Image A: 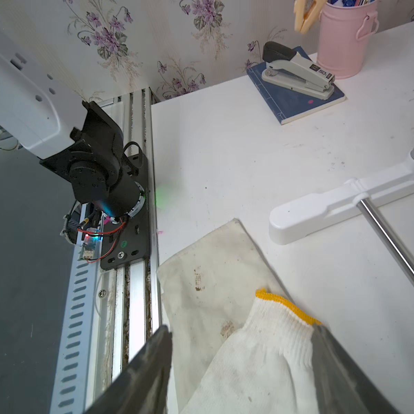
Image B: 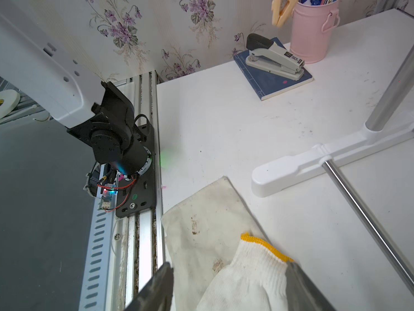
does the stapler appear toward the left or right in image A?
right

